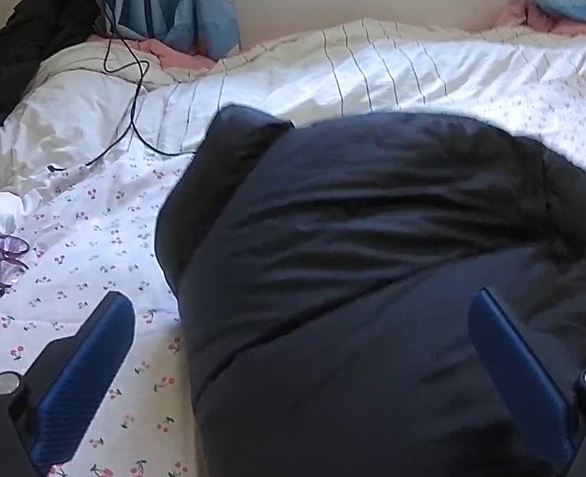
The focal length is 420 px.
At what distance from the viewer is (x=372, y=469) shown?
0.11m

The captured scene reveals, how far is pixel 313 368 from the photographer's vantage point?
0.15 metres

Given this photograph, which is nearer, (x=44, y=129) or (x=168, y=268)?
(x=168, y=268)

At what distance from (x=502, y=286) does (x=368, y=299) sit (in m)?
0.06

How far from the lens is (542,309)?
0.485 feet

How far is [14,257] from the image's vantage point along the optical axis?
453mm

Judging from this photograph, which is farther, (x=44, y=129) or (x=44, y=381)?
(x=44, y=129)

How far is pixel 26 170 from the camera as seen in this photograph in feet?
2.03

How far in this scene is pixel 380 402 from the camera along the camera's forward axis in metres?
0.13

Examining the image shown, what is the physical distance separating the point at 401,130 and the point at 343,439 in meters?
0.17

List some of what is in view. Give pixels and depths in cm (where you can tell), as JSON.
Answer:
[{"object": "folded black puffer jacket", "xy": [367, 267], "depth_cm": 18.0}, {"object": "cherry-print bed sheet", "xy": [83, 227], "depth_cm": 51.8}, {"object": "charging cable", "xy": [132, 116]}]

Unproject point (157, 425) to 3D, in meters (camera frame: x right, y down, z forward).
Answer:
(-0.100, 0.143, 0.278)

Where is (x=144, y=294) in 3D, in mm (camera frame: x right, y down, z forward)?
(-149, 60, 399)

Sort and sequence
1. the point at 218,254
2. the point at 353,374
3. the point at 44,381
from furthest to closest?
the point at 218,254 > the point at 353,374 > the point at 44,381

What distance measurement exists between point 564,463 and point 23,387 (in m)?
0.10

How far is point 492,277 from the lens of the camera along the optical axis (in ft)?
0.52

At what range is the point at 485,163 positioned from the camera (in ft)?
0.69

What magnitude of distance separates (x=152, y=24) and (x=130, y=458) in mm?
1020
